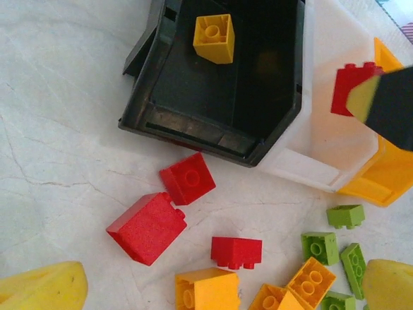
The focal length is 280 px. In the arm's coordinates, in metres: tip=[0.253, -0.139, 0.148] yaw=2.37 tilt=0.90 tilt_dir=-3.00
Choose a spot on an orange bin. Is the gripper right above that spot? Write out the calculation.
Orange bin: pixel (388, 177)
Going straight down, the gripper lands at: (109, 252)
Error right in the picture ≈ 0.342 m
Error up in the picture ≈ 0.084 m
Picture right, in the arm's axes = (cos(yaw), sin(yaw)) = (cos(2.37), sin(2.37)) = (-0.717, 0.697)
Picture up, in the arm's axes = (-sin(yaw), cos(yaw)) = (-0.697, -0.717)
Move = error right * picture right + error up * picture up = 0.342 * (-0.717, 0.697) + 0.084 * (-0.697, -0.717) = (-0.304, 0.178) m
New position = tip + move = (0.253, -0.139) + (-0.304, 0.178) = (-0.051, 0.039) m
Length of the move = sqrt((-0.304)^2 + 0.178^2) = 0.352 m
Lined up (within 0.02 m)? 0.352 >= 0.02, so no
